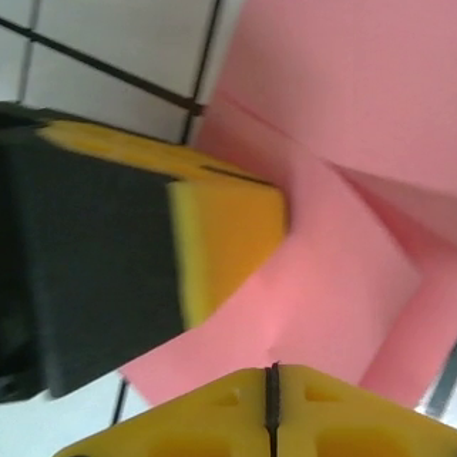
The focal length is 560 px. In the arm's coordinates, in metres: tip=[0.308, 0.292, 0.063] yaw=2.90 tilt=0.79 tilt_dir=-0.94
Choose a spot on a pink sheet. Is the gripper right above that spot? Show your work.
Pink sheet: at (453, 3)
Where the gripper would land: (408, 334)
Gap right in the image ≈ 0.014 m
Gap up in the image ≈ 0.076 m
Image right, in the arm's axes = (cos(yaw), sin(yaw)) = (cos(2.90), sin(2.90)) = (-0.971, 0.239)
Image up, in the arm's axes = (-sin(yaw), cos(yaw)) = (-0.239, -0.971)
Move = gap right × image right + gap up × image up = 0.014 × (-0.971, 0.239) + 0.076 × (-0.239, -0.971) = (-0.032, -0.070) m
Goal = tip + move = (0.308, 0.292) + (-0.032, -0.070) = (0.276, 0.222) m
Length of the move = √((-0.032)² + (-0.070)²) = 0.077 m
Lined up (within 0.02 m)? 0.077 ≥ 0.02, so no
